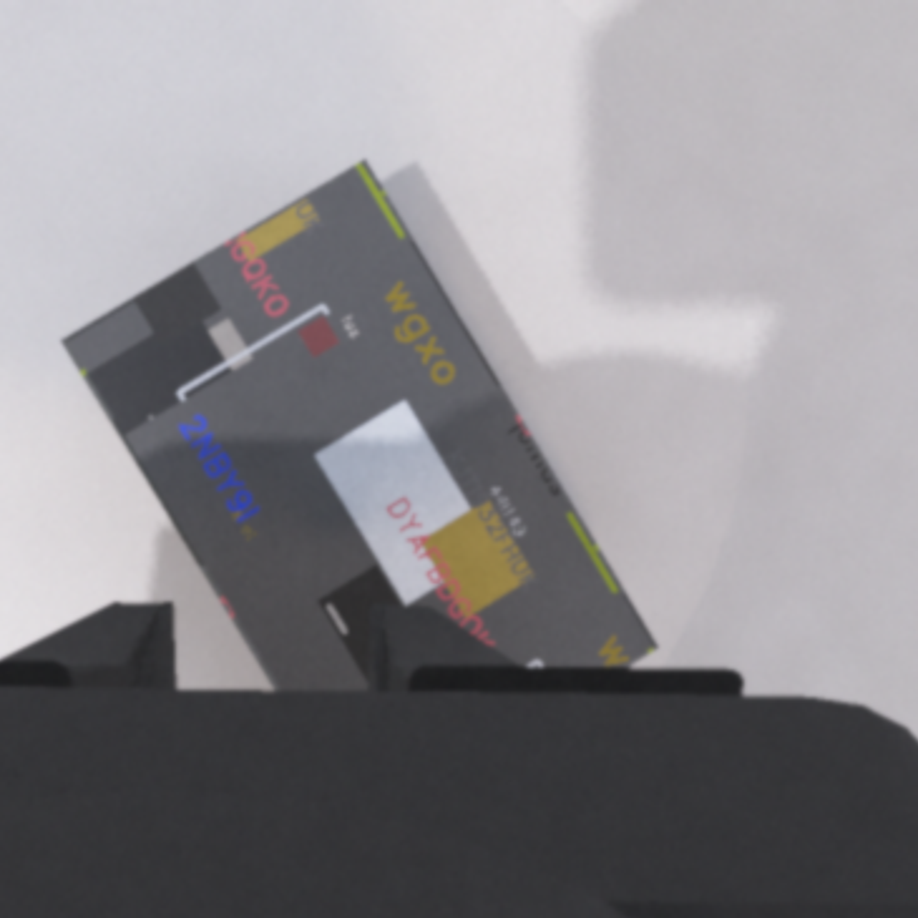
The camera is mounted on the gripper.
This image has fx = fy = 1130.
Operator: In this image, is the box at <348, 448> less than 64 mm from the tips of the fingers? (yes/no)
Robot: Yes
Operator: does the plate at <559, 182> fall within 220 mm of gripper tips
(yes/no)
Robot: Yes
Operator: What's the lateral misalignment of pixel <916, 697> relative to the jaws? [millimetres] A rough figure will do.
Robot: Right by 95 mm
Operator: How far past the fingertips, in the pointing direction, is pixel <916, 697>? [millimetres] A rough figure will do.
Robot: 31 mm
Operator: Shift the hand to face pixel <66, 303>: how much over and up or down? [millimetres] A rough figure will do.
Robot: Left by 34 mm and up by 30 mm
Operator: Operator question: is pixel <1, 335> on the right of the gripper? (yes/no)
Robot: No
